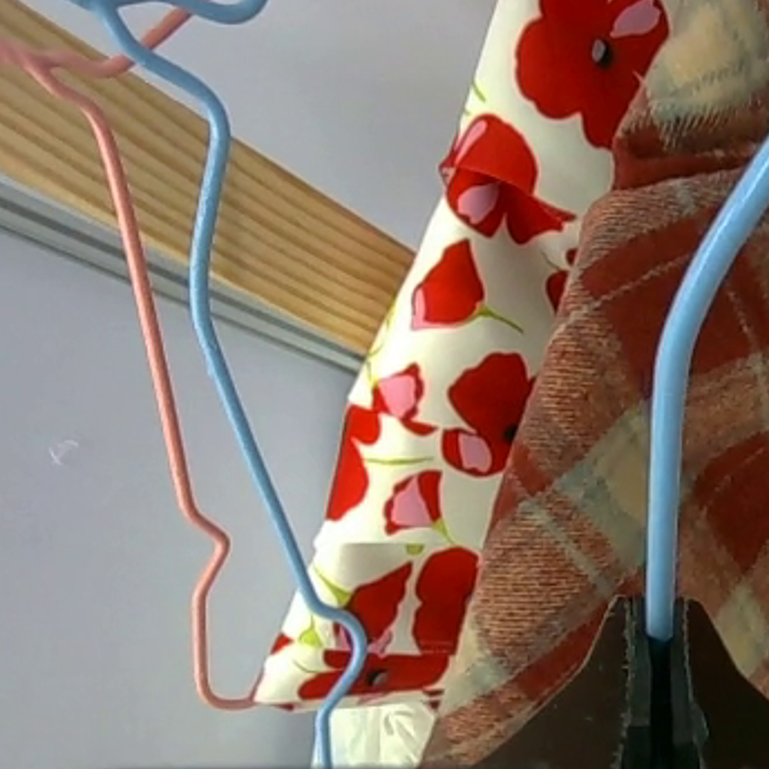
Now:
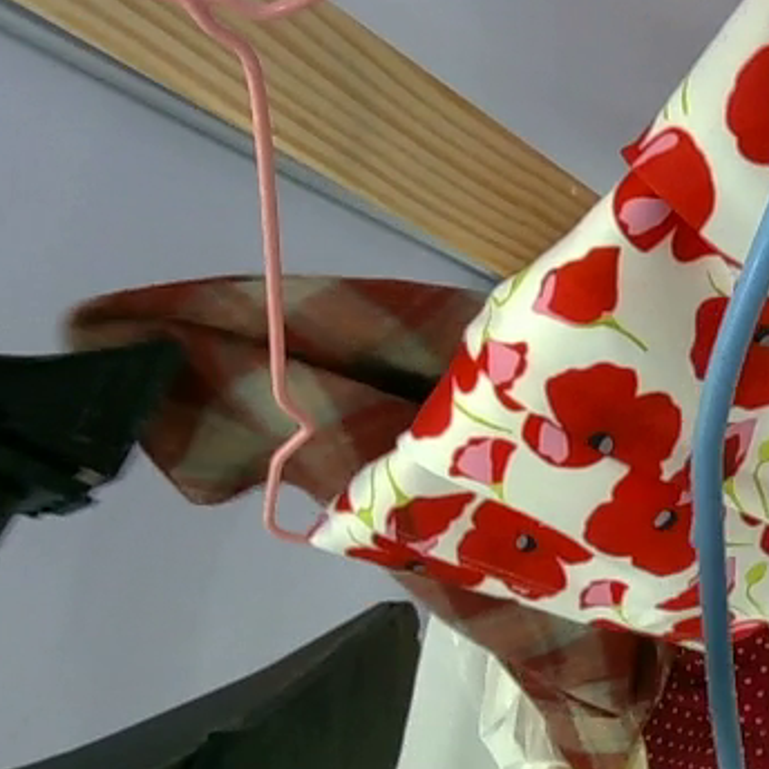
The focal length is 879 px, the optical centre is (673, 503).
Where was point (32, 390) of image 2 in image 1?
out of view
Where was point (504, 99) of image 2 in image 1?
[361, 199]
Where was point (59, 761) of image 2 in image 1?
on the gripper
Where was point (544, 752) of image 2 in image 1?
out of view
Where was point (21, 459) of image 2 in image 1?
out of view
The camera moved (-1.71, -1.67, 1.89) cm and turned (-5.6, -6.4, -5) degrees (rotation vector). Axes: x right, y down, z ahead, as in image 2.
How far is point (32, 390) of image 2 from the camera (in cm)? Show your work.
Match in image 1: out of view, so can't triangulate
Depth ~ 39.8 cm
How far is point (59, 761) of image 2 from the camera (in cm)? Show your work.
Match in image 1: it moves with the camera, so can't triangulate
Depth ~ 8.0 cm
